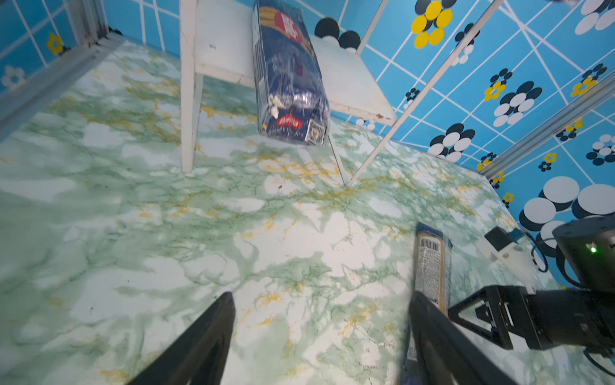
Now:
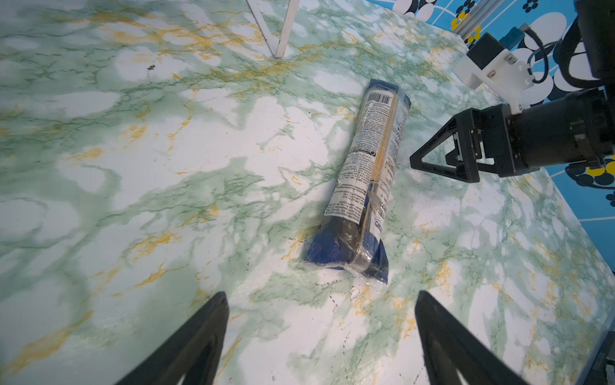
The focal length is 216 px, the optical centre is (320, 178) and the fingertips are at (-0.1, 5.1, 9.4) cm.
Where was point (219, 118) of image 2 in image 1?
[310, 223]
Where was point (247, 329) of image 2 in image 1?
[312, 381]
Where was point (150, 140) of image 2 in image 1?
[275, 231]
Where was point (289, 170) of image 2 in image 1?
[347, 268]
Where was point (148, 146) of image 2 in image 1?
[273, 234]
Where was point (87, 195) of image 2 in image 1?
[243, 259]
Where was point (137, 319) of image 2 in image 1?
[256, 347]
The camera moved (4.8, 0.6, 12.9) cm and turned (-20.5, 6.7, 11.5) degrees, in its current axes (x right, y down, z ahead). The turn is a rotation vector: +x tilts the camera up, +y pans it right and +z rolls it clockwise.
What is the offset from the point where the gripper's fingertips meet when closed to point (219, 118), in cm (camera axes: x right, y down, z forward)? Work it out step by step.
Match in image 1: (310, 223)
Lens distortion: small
With the camera's turn undone = (310, 223) rotated by (20.5, -6.7, -11.5) degrees = (286, 149)
Parallax in x = 286 - 219 = 67 px
Pixels from centre = 286 - 320 = -34 px
Depth = (focal length · move right - pixels from centre · move ahead) / parallax = (216 · 4.8 - (-34) · 12.9) / 67 = (1036.8 - (-438.6)) / 67 = 1475.4 / 67 = 22.0 cm
Right of the camera ≈ -10.4 cm
Down from the camera ≈ -5.8 cm
Offset = (right, down, depth) - fingertips = (-10.4, -5.8, 22.0) - (-0.1, 5.1, 9.4) = (-10.3, -10.9, 12.6) cm
Would the fingertips close on that exact spot? no
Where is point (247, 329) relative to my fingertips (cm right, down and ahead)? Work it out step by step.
Match in image 1: (312, 381)
Lens distortion: small
With the camera's turn undone = (312, 381) rotated by (20.5, -6.7, -11.5) degrees = (316, 269)
Parallax in x = 316 - 247 = 69 px
Pixels from centre = 316 - 320 = -4 px
Depth = (focal length · move right - pixels from centre · move ahead) / parallax = (216 · 4.8 - (-4) · 12.9) / 69 = (1036.8 - (-51.6)) / 69 = 1088.4 / 69 = 15.8 cm
Right of the camera ≈ -5.4 cm
Down from the camera ≈ 10.3 cm
Offset = (right, down, depth) - fingertips = (-5.4, 10.3, 15.8) - (-0.1, 5.1, 9.4) = (-5.3, 5.2, 6.4) cm
Would the fingertips close on that exact spot? no
